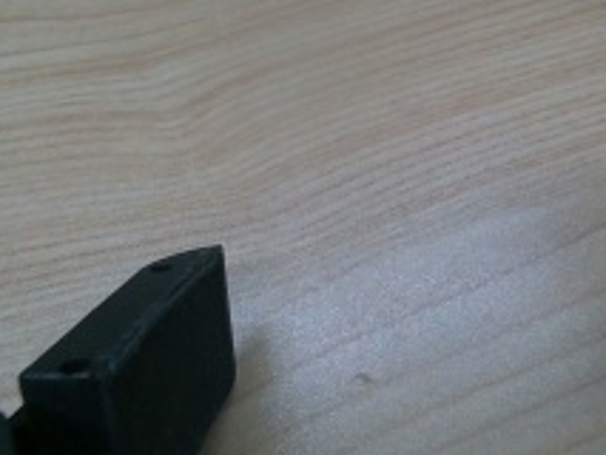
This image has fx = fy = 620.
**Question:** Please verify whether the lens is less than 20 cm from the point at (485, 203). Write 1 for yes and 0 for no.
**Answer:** 1

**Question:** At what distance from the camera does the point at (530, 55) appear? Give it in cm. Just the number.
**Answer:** 13.2

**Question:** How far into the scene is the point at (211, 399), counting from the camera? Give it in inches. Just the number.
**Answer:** 3.5

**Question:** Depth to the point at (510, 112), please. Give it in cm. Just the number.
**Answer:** 12.4

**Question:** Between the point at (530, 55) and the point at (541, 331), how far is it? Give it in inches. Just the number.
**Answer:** 2.6

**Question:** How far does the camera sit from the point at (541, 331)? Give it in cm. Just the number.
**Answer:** 10.0

